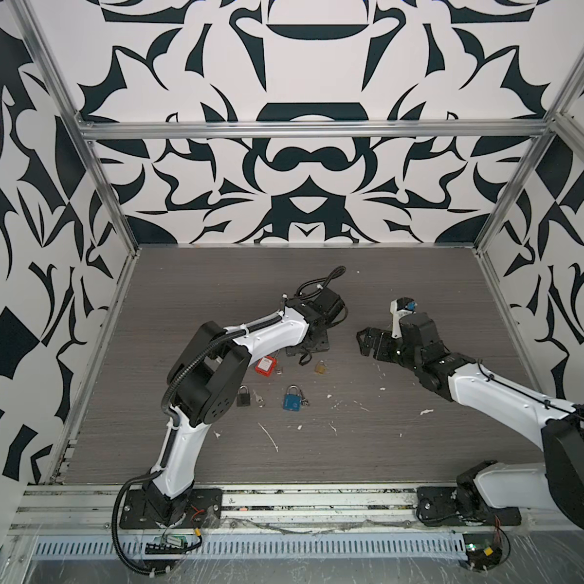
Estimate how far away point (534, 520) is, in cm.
74.0
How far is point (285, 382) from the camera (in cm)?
93.8
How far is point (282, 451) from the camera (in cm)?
83.5
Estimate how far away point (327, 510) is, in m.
0.764
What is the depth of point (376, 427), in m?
0.866
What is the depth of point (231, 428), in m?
0.864
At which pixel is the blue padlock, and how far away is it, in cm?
(292, 400), 90.5 cm
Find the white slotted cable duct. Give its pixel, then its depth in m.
(443, 545), 0.721 m
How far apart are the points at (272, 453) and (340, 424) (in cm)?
17.2
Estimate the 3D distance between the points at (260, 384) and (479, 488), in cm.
51.2
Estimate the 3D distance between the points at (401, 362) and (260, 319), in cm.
33.1
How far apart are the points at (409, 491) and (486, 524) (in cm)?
15.1
